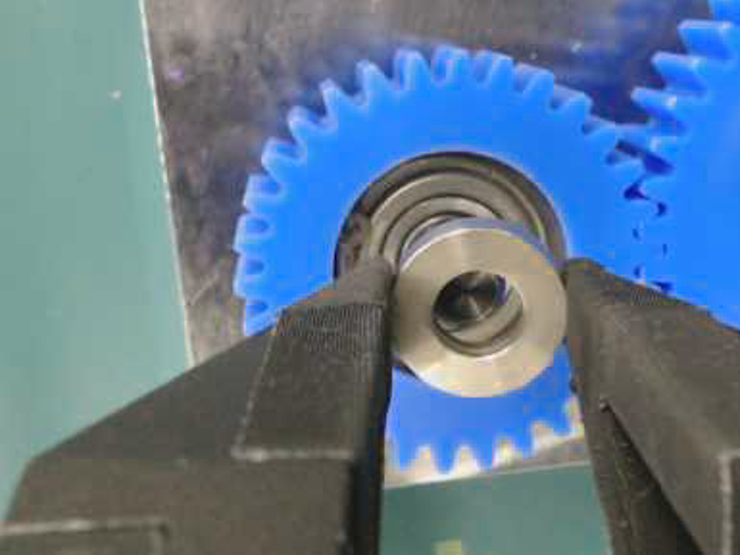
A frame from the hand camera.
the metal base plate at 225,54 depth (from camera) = 213 mm
